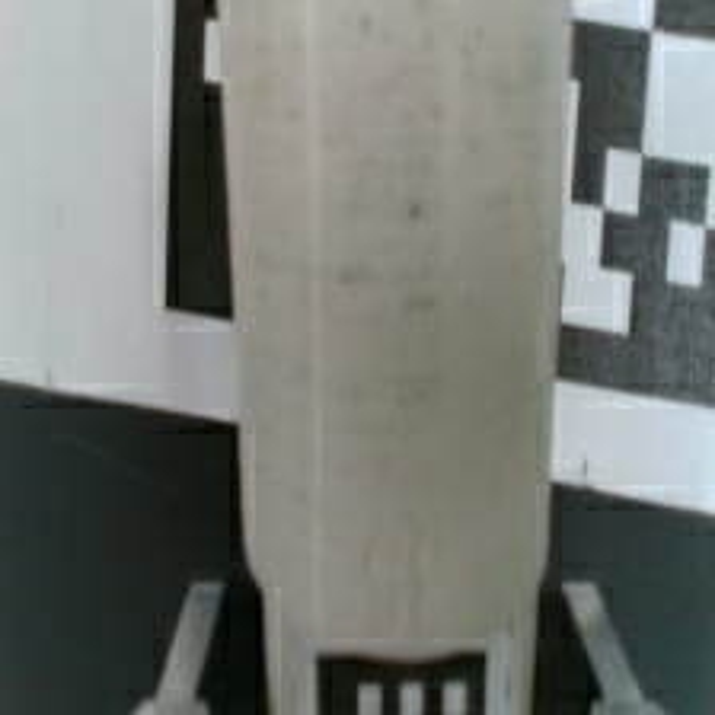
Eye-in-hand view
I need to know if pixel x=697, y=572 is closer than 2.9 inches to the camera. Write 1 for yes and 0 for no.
0

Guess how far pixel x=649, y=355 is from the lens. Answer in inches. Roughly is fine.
4 inches

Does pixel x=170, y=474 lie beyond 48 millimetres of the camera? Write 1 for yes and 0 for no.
1

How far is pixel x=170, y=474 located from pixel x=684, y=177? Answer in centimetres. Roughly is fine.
10 centimetres

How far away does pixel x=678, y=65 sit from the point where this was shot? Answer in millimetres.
88 millimetres

